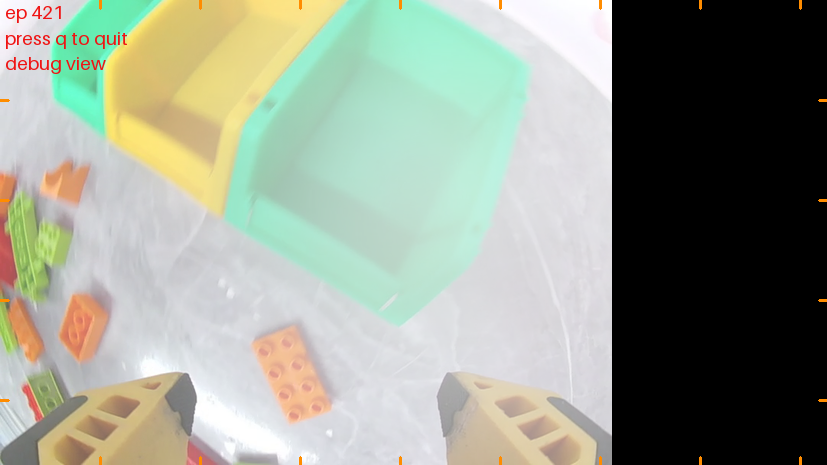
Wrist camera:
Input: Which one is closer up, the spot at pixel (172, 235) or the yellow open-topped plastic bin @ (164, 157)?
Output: Going with the yellow open-topped plastic bin @ (164, 157).
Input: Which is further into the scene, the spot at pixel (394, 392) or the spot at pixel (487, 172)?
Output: The spot at pixel (394, 392) lies farther out.
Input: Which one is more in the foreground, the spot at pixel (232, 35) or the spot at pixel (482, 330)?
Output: I'd say the spot at pixel (482, 330).
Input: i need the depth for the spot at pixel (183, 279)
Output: Somewhere near 21.3 cm.
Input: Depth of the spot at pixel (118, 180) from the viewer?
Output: Estimated at 22.6 cm.
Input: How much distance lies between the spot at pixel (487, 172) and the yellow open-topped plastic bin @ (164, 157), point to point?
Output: About 18.4 cm, straight-line.
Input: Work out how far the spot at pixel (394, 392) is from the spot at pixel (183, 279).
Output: Estimated: 16.8 cm.
